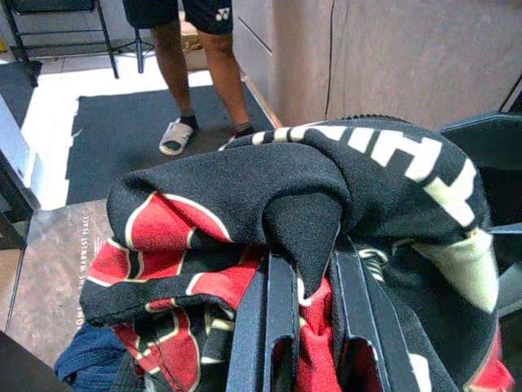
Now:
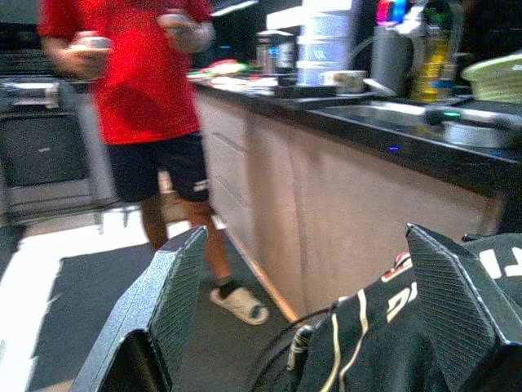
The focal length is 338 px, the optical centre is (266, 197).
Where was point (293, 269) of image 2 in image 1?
[314, 115]
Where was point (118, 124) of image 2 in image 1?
out of view
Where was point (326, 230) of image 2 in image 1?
[357, 68]
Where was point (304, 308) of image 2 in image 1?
hidden
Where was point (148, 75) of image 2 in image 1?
out of view
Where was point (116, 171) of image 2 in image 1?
out of view
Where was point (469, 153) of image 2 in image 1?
out of view
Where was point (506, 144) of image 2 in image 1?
out of view
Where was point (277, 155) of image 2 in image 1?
out of view
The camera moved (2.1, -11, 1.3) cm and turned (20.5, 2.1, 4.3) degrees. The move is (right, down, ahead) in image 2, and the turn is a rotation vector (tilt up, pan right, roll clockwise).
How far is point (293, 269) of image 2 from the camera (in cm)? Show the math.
Match in image 1: (314, 115)
Lens distortion: small
Corrected for the turn = (314, 115) rotated by (-20.5, -2.1, -4.3) degrees = (299, 235)
Shift in y = 235 - 269 = -34 px
Pixels from centre = 235 - 197 = 38 px
Depth = (focal length * move down - pixels from centre * move ahead) / shift = (338 * (-11) - 38 * 1.3) / (-34) = (-3718 - 49.4) / (-34) = -3767.4 / (-34) = 110.8 cm
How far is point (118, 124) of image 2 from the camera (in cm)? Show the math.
Match in image 1: out of view, so can't triangulate
Depth by eye: about 100.8 cm
